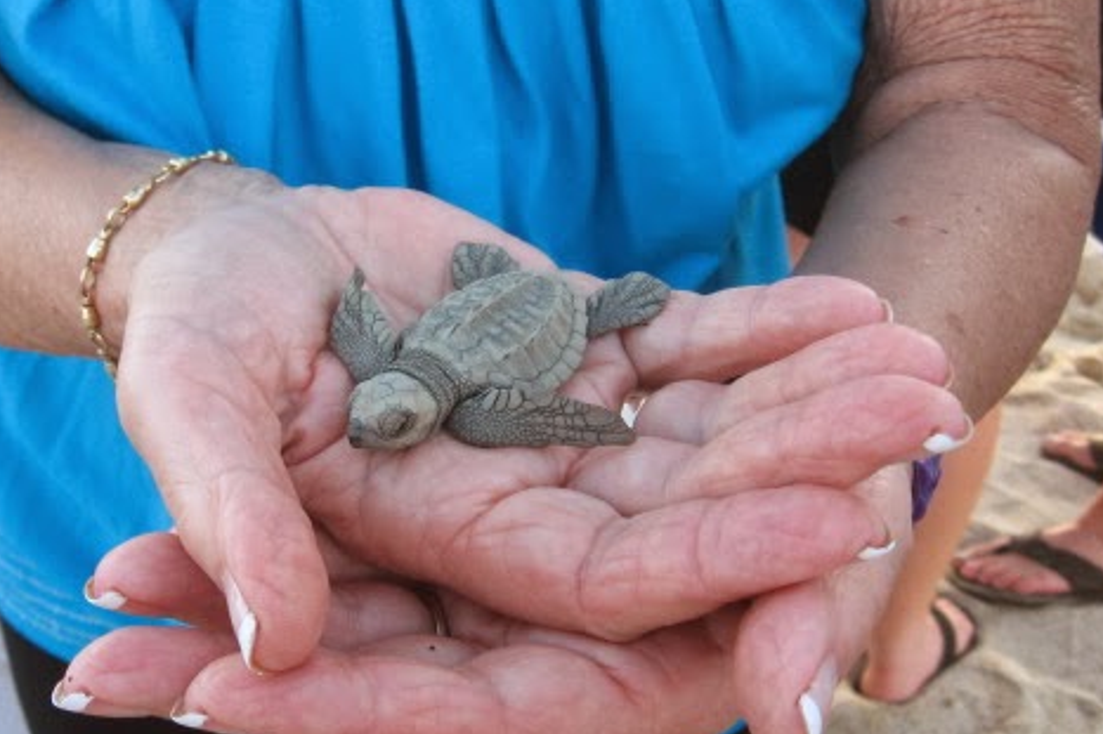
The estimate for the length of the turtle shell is 3.9 centimeters.
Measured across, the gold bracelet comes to 0.3 centimeters.
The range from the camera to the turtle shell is 41.8 centimeters.
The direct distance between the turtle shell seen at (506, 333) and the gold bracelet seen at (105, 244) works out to 9.1 centimeters.
